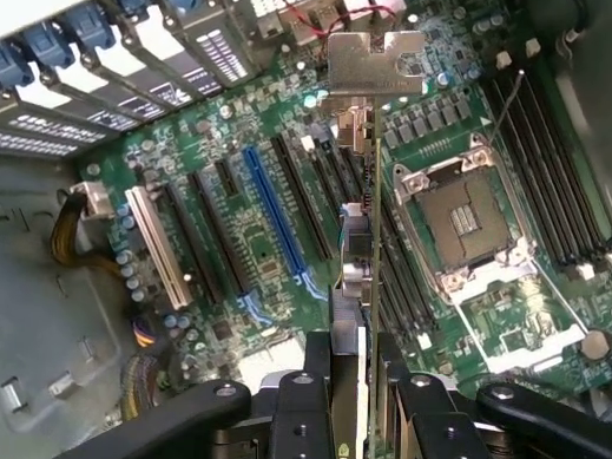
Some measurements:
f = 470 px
The estimated depth of the gpu at <362, 273> from the camera is 151 mm.
The estimated distance from the gpu at <362, 273> to the CPU socket at <462, 218> is 182 mm.
The camera is separated from the CPU socket at <462, 218> by 309 mm.
The distance separating pixel <24, 56> and pixel <4, 418> is roughly 156 mm.
